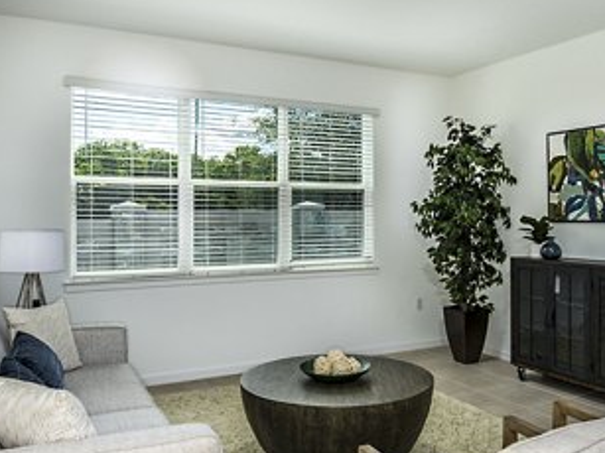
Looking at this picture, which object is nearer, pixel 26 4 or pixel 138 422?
pixel 138 422

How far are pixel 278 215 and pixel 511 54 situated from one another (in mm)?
2504

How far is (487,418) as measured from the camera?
396 cm

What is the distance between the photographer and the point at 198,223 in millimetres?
5060

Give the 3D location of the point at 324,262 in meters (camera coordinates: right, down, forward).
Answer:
(0.21, 0.33, 5.62)

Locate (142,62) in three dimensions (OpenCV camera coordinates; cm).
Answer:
(-124, -129, 482)

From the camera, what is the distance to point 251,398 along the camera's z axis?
120 inches

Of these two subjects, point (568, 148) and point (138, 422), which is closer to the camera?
point (138, 422)

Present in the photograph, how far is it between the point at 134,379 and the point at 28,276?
1.15m

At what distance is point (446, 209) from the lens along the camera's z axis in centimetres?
534

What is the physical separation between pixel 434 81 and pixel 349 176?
138 centimetres

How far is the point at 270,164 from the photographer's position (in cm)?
534

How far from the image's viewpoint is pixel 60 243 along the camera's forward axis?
3.81 meters

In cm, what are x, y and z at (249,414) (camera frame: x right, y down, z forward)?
(-26, 94, 313)

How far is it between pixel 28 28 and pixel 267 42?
1.76 metres

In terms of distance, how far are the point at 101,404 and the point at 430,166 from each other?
368 centimetres

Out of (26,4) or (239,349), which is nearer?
(26,4)

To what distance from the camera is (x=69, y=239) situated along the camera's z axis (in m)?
4.64

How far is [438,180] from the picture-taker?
544 centimetres

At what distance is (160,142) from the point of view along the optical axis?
4.90 metres

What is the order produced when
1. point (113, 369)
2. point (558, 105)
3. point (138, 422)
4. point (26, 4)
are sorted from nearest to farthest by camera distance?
1. point (138, 422)
2. point (113, 369)
3. point (26, 4)
4. point (558, 105)

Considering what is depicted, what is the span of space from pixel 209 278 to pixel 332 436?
2.43 m

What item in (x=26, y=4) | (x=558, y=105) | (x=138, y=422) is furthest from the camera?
(x=558, y=105)
